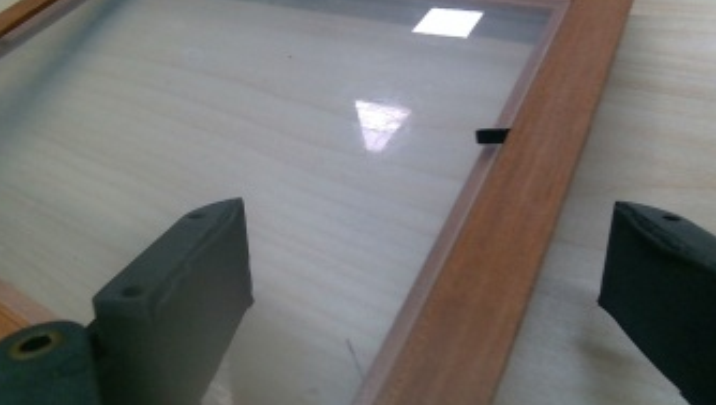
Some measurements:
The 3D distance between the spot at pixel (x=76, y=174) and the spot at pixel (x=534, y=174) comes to 0.18 meters.
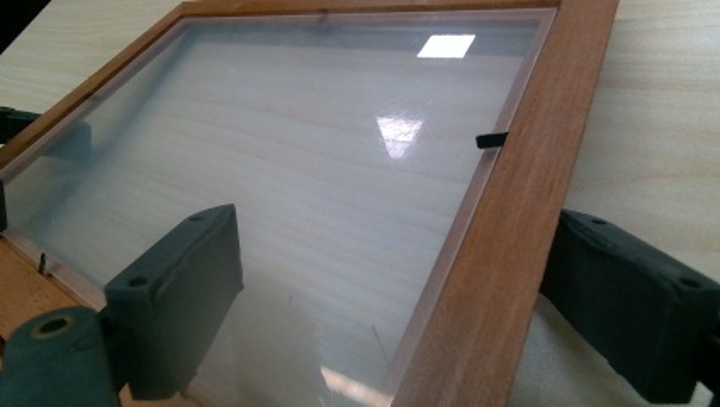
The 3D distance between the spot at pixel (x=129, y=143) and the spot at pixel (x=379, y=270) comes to 0.18 meters.
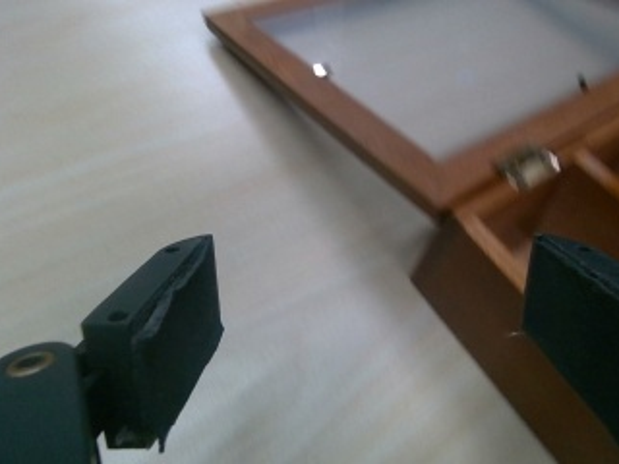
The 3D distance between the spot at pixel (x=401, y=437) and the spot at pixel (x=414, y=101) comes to 0.18 meters.
